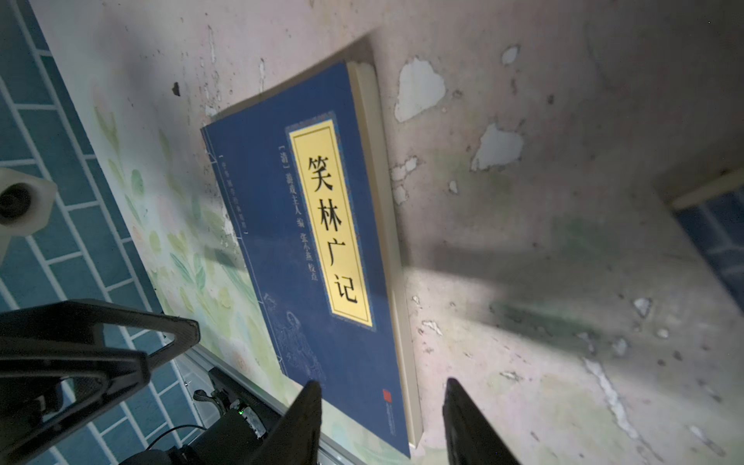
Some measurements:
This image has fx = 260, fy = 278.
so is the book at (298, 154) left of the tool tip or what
yes

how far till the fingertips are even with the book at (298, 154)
The book at (298, 154) is 6.4 cm ahead.

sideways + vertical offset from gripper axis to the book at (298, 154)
Move 3.5 cm left and 6.7 cm up.

